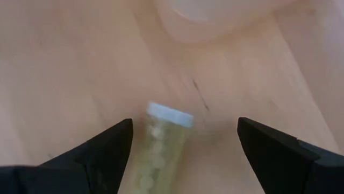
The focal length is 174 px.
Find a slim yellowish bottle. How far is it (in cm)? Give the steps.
Position in the image: (160, 148)
Endpoints: (140, 147), (179, 157)
Size in pixels = sqrt((179 - 140)^2 + (157 - 147)^2) = 40 px
Actual size: about 2.6 cm
Distance = focal length * actual size / size in pixels = 174 * 2.6 / 40 = 11.3 cm
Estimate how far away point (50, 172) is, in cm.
4.3
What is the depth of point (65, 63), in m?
0.11
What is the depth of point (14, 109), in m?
0.11
